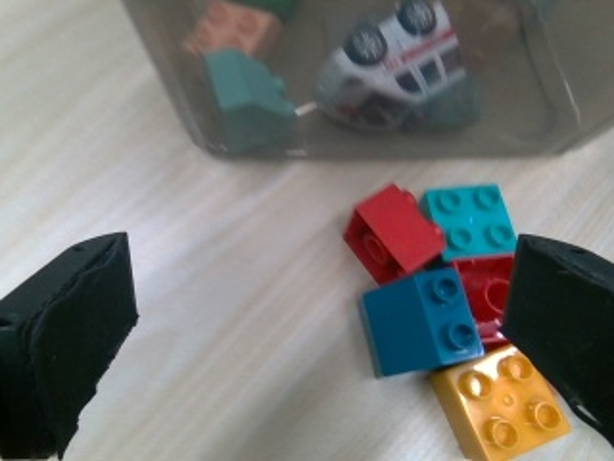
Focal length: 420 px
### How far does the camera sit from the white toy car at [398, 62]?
I'd say 0.171m.

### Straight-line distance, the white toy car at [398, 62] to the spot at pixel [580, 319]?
~0.127m

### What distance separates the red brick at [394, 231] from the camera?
0.155m.

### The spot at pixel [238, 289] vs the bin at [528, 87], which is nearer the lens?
The spot at pixel [238, 289] sits closer.

